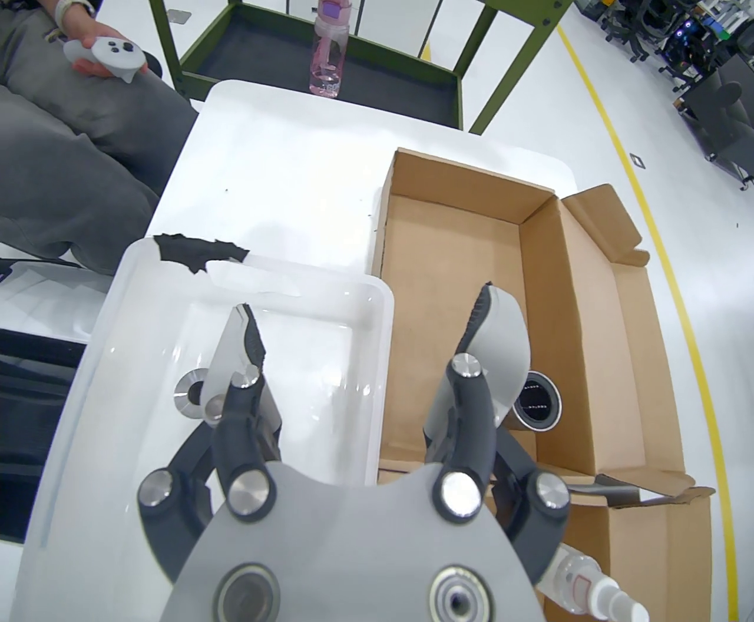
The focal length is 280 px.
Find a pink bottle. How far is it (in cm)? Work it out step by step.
Location: (328, 48)
Opposite edges: (314, 46), (346, 50)
Apparent size = √((346 - 314)² + (50 - 46)²) = 32 px
True size ≈ 7.1 cm
Distance from the camera = focal length × true size / apparent size = 280 × 7.1 / 32 = 62.1 cm
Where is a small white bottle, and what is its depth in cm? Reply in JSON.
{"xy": [584, 589], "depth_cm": 16.0}
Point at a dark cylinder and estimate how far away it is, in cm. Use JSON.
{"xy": [540, 409], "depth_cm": 24.6}
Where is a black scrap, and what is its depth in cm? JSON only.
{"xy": [197, 250], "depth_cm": 20.4}
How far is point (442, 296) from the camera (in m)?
0.34
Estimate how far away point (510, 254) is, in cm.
38.0
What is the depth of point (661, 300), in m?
1.34
